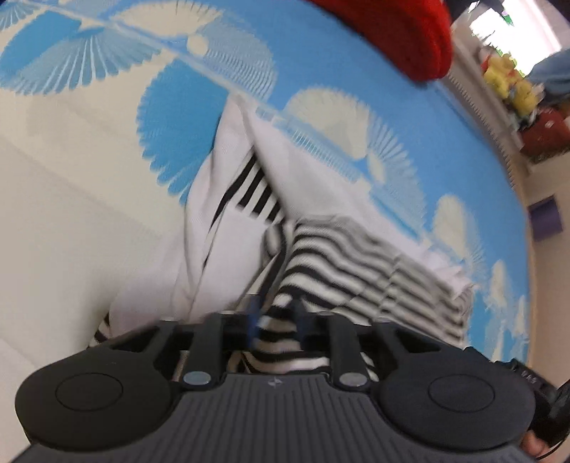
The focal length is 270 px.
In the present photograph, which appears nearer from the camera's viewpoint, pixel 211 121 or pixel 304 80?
pixel 211 121

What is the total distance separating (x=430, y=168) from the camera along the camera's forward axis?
0.439 metres

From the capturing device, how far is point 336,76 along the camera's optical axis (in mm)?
370

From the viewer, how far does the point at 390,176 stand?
1.190 ft

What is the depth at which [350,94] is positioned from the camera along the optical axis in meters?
0.374

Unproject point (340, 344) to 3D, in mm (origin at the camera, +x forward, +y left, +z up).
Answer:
(78, -19, -35)

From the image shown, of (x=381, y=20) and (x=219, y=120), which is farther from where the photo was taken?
(x=381, y=20)

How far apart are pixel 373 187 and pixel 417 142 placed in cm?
20.9

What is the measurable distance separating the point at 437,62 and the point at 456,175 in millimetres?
286

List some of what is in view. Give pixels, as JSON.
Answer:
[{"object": "striped garment", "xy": [341, 263]}]

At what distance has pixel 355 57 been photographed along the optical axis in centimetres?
42.5

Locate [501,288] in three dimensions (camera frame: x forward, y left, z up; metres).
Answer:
(0.530, -0.613, -0.144)

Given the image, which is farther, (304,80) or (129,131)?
(304,80)

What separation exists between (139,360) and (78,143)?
215 millimetres

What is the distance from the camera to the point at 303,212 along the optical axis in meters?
0.226

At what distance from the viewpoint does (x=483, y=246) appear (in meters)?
0.499

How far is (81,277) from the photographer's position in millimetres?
160

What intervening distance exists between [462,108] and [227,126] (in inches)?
37.61
